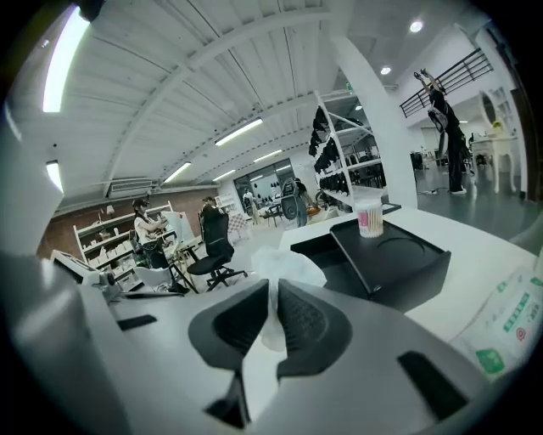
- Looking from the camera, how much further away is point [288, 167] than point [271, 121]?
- ~2.05 meters
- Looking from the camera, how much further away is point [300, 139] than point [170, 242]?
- ~1.44 meters
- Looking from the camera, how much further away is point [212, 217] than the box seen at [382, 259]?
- ~1.69 meters
